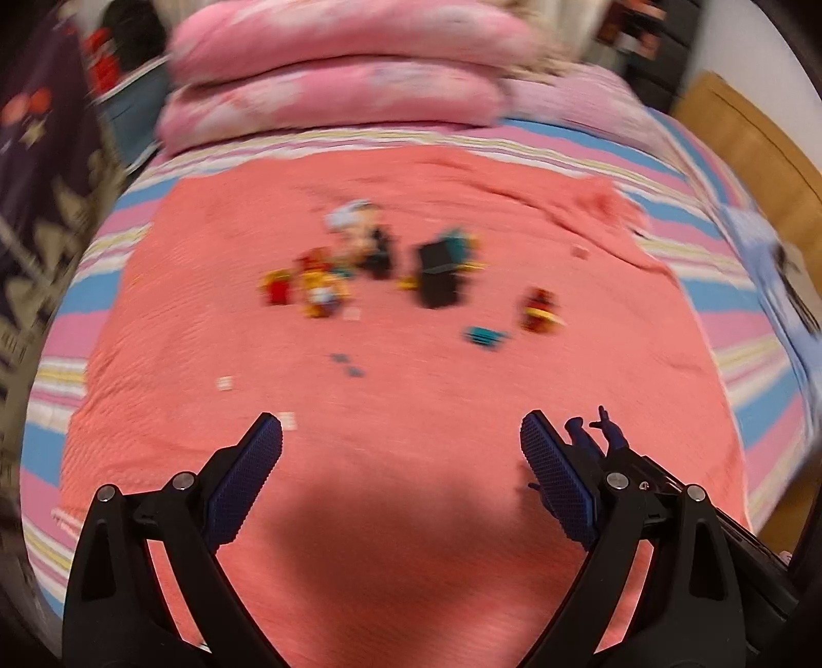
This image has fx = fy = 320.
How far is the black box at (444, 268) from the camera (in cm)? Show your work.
True size ≈ 5.5 cm
Edge pixels: (415, 251), (465, 281)
Apparent size = √((465 − 415)² + (281 − 251)²) = 58 px
Distance = focal length × true size ÷ apparent size = 320 × 5.5 ÷ 58 = 30.3 cm
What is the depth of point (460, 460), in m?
0.235
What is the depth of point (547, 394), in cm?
26.8
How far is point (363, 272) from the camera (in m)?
0.333
